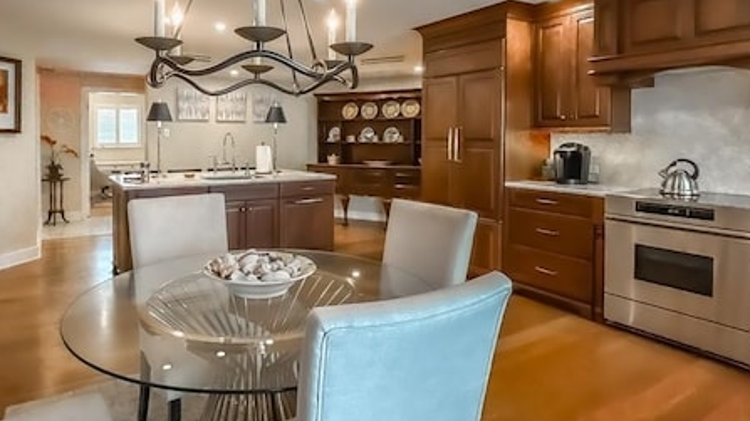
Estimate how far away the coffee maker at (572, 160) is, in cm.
431.2
